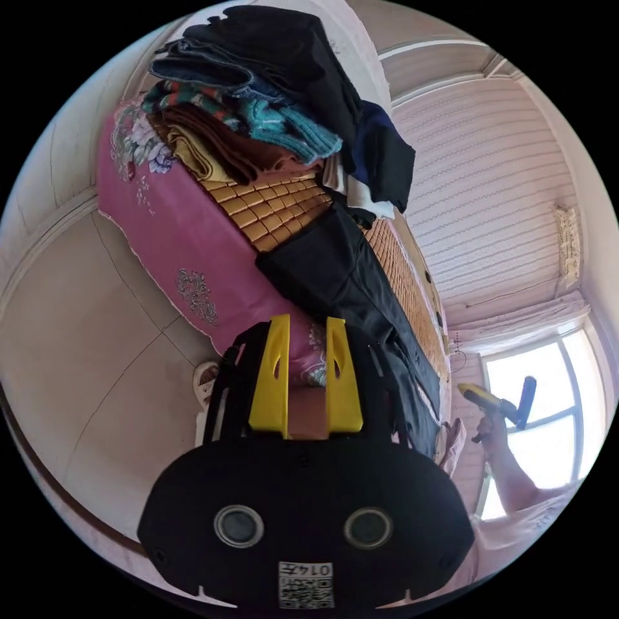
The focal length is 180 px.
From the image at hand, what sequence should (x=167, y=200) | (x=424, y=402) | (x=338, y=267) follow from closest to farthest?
(x=167, y=200) → (x=338, y=267) → (x=424, y=402)

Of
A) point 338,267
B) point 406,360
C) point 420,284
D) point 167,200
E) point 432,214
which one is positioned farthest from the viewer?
point 432,214

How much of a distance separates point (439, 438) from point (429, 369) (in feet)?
1.65

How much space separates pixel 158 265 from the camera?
32.1cm

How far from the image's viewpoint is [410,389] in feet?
1.67

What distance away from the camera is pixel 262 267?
250 millimetres

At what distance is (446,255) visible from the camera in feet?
6.33

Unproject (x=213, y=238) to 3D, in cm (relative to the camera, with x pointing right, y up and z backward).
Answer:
(-14.3, 11.3, -22.9)

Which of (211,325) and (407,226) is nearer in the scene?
(211,325)

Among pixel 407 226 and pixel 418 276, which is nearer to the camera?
pixel 418 276

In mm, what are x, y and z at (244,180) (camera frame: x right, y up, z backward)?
(-103, 205, -220)

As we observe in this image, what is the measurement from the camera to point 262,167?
0.671ft

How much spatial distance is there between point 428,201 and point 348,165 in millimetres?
2060

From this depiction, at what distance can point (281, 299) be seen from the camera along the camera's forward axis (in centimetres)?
27.8

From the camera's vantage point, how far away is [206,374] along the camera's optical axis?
611 mm

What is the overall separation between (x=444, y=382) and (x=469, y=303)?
1.74m

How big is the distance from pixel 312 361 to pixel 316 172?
47.1cm

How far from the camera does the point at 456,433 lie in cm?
75.9

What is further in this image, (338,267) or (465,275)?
(465,275)

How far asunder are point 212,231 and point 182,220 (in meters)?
0.06

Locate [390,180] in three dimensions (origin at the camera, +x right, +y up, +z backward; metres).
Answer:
(0.217, 0.375, -0.392)

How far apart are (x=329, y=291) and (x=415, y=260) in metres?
1.46

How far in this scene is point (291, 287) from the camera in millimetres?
276
